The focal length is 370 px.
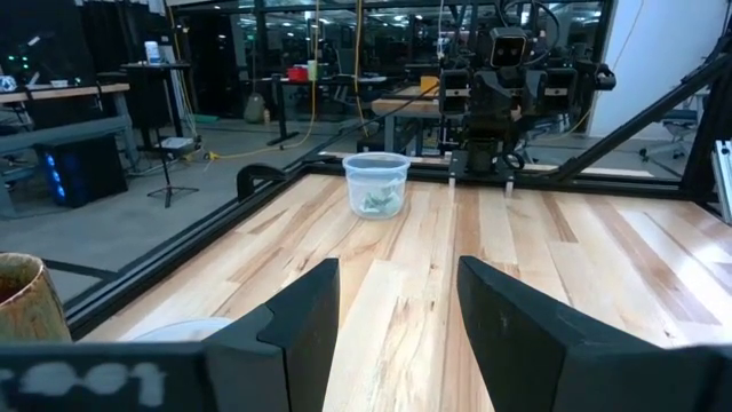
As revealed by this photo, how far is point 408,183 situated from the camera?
0.74 metres

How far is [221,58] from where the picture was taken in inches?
177.75

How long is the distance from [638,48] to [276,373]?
4833 millimetres

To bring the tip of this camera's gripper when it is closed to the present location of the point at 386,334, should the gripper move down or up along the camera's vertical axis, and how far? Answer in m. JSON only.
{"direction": "down", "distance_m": 0.097}

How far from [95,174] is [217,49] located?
236.2 centimetres

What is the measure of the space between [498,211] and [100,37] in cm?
402.2

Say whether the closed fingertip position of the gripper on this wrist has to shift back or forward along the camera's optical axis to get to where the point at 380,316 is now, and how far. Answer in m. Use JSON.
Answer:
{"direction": "forward", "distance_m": 0.258}

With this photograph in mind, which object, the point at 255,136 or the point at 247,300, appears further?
the point at 255,136

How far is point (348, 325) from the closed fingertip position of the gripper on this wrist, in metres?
0.27

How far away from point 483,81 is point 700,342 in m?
0.38

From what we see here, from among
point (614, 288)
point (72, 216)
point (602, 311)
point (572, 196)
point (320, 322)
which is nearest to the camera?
point (320, 322)

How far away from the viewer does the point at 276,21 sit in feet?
13.79

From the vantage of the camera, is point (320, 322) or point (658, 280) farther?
point (658, 280)

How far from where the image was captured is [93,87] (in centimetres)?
298.7

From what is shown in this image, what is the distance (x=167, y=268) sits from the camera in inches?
17.28

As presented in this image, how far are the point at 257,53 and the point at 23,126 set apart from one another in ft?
7.83

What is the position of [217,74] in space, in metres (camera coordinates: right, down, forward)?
(-1.882, -1.680, 4.584)

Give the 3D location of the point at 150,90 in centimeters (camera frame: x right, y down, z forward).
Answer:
(-213.3, -116.0, 358.0)

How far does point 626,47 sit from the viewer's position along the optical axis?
3702mm

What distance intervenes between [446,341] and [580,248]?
0.891 ft

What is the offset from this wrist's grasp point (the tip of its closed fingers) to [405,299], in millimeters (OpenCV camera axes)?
(28, 76, 283)

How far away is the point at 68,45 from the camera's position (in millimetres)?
3023

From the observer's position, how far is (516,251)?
48.5 cm

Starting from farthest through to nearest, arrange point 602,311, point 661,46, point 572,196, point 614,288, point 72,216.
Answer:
1. point 661,46
2. point 72,216
3. point 572,196
4. point 614,288
5. point 602,311

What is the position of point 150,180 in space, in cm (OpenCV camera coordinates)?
(-200.8, -27.3, 337.7)

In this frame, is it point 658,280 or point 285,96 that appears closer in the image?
point 658,280

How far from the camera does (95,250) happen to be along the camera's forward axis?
218.8 cm
